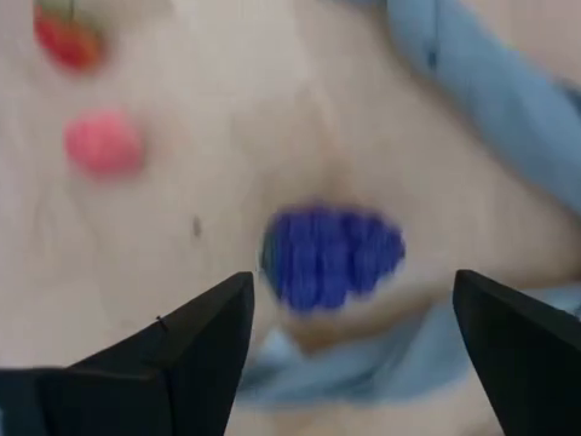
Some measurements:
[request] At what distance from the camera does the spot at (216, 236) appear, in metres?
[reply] Its depth is about 0.191 metres.
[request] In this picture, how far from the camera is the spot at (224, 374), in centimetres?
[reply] Approximately 8.4 centimetres.
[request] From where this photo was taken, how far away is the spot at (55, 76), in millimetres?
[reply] Maybe 178 millimetres.
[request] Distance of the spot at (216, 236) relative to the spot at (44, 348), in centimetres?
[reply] Somewhere around 10.3 centimetres.
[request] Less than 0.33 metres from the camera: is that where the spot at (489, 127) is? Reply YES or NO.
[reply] YES.
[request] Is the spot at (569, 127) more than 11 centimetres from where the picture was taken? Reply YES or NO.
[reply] YES.
